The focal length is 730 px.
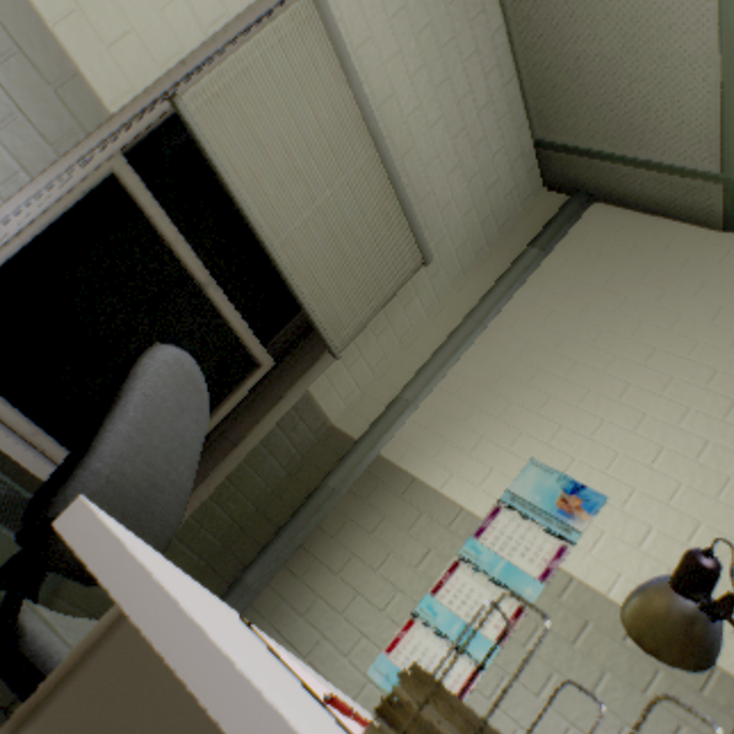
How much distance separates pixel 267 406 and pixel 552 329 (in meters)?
1.29

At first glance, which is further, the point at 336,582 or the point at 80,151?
the point at 336,582

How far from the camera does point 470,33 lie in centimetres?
305

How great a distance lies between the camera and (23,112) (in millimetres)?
2014

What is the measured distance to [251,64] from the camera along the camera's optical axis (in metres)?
2.35

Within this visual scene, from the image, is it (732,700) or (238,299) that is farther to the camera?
(238,299)

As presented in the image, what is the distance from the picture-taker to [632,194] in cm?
339

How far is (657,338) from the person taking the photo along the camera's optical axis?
2967 mm

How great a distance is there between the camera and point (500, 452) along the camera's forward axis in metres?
2.91

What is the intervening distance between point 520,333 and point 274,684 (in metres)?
2.71

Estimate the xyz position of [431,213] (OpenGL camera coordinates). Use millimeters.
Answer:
(301, 699, -3289)

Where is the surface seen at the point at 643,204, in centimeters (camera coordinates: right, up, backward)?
(131, 77, -338)

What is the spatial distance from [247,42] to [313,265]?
84 cm

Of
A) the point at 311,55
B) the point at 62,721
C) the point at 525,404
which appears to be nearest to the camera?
the point at 62,721

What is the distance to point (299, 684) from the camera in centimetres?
87

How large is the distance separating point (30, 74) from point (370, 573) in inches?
78.6

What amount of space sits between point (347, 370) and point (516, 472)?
0.90m

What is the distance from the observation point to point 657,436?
8.86 ft

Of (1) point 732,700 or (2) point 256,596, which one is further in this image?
(2) point 256,596

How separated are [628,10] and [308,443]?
2169mm

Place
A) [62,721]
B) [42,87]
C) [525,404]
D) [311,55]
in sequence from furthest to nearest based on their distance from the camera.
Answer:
1. [525,404]
2. [311,55]
3. [42,87]
4. [62,721]

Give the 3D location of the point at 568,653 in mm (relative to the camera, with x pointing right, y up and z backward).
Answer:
(657, -925, -2351)

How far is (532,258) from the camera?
3.45 m
